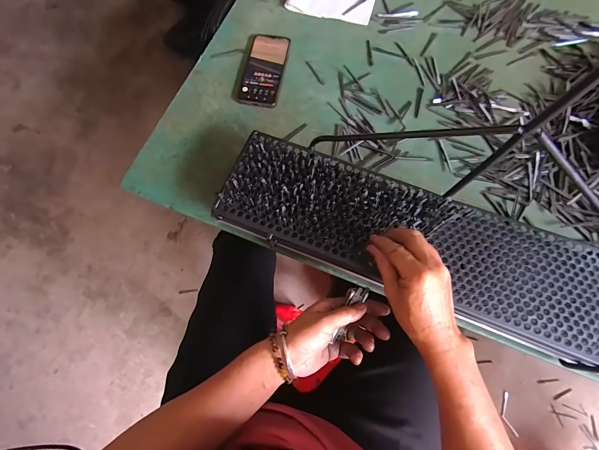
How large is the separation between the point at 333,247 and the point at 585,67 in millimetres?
596

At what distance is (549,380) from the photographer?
92.4cm

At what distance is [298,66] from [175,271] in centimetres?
83.0

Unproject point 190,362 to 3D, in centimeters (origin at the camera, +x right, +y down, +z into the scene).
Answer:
(-17.7, 22.4, 47.7)

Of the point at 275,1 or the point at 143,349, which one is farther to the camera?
the point at 143,349

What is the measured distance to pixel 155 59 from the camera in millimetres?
1295

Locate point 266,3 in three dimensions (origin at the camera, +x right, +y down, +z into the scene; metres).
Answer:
(-0.069, -0.469, 0.622)

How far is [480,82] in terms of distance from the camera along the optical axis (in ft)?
1.79

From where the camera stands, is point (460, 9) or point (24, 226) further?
point (24, 226)

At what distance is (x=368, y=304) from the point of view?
0.37 metres

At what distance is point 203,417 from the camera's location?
0.30 metres

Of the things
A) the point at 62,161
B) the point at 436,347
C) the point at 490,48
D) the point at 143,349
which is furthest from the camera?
the point at 62,161

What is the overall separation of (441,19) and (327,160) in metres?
0.45

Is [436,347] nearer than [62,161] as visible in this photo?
Yes

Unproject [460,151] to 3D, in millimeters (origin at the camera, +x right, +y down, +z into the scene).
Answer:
(280, -127, 509)

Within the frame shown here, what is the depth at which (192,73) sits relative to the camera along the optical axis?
564 millimetres

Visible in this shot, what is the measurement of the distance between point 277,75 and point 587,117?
1.788ft

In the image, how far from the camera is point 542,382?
93.1cm

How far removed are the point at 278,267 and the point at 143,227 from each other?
21.24 inches

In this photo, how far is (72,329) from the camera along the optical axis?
102.6 cm

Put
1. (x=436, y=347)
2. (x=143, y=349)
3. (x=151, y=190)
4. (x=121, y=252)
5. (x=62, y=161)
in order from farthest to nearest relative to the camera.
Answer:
(x=62, y=161) → (x=121, y=252) → (x=143, y=349) → (x=151, y=190) → (x=436, y=347)

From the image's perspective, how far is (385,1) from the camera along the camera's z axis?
2.015ft

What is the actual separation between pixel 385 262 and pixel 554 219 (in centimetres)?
33.9
